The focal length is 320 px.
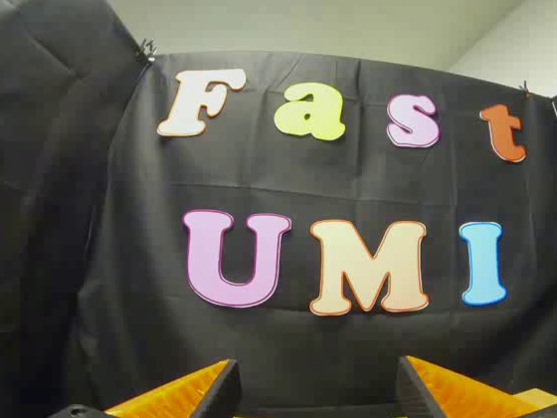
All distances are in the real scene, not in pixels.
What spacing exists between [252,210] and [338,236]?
0.253m

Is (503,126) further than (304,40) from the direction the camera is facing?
No

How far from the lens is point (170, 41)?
2.484 metres

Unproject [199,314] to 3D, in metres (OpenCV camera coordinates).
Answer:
(-0.224, 0.325, 0.801)

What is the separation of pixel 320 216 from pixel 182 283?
441 mm

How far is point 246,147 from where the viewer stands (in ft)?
3.104

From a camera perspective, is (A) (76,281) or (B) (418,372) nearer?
(B) (418,372)

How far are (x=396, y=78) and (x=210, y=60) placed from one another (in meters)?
0.729

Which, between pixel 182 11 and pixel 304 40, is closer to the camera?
pixel 182 11

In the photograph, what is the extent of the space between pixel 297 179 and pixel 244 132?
250 mm

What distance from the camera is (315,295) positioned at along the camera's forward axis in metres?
0.799

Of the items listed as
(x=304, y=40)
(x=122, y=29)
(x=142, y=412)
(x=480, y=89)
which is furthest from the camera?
(x=304, y=40)

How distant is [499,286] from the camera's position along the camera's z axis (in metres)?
0.752

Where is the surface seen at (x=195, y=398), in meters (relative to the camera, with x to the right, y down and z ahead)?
(-0.037, 0.086, 0.103)

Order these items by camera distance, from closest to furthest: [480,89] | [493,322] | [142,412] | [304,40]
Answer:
1. [142,412]
2. [493,322]
3. [480,89]
4. [304,40]

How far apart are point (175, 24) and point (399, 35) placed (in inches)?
79.69

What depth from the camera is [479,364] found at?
0.720m

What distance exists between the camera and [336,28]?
91.30 inches

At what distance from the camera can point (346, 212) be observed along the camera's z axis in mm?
863

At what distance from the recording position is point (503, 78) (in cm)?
196.4

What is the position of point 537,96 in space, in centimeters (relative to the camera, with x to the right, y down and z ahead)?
(115.2, -59.8, 97.8)

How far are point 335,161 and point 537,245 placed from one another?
0.753 meters

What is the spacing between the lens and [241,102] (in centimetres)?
101.0
